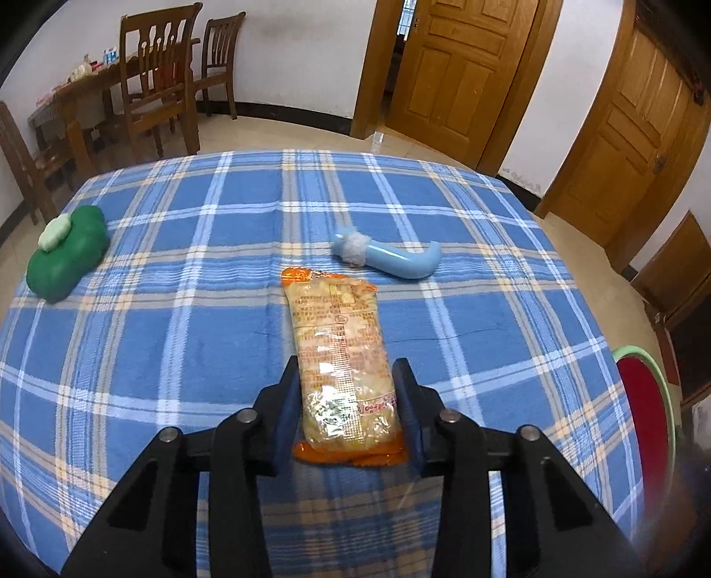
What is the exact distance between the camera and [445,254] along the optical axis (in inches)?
7.64

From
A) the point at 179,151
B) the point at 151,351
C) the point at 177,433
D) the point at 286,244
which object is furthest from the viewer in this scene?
the point at 179,151

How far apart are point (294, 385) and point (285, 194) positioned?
0.545ft

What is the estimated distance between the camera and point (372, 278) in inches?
6.67

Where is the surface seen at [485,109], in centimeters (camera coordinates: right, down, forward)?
(86.7, -120.3, 132.2)

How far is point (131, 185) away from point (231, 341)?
232 mm

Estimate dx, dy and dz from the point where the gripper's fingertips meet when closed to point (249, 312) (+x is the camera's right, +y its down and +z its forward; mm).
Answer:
(-56, -25, 12)

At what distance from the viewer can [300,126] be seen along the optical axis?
167.7 centimetres

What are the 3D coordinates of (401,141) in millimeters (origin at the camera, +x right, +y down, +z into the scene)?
(357, -1097, 1729)

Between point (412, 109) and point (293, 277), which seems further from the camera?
point (412, 109)

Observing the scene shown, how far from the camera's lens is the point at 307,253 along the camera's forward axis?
0.174 metres

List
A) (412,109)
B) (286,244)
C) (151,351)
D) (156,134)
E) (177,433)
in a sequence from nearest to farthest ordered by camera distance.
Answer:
(177,433), (151,351), (286,244), (156,134), (412,109)

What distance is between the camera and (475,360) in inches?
5.67

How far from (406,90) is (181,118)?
4.955ft

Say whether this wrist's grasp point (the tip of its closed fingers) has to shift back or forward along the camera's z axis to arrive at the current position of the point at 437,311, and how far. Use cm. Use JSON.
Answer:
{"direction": "forward", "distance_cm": 3.1}

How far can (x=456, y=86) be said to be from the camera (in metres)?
1.341

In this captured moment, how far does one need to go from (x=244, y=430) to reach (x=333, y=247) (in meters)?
0.124

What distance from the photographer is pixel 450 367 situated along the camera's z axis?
140 millimetres

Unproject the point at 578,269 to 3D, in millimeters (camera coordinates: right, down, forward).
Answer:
(1366, -148, 1229)

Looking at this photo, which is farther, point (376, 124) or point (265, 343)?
point (376, 124)

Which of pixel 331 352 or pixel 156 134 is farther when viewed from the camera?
pixel 156 134

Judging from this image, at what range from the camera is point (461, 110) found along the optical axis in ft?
4.715

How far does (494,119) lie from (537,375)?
6.089 feet

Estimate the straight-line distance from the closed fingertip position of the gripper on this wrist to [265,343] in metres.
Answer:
0.045

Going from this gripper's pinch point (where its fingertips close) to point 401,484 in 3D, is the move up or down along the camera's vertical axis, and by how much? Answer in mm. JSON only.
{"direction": "down", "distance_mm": 52}

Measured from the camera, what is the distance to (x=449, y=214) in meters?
0.229

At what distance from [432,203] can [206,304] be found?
20.3 cm
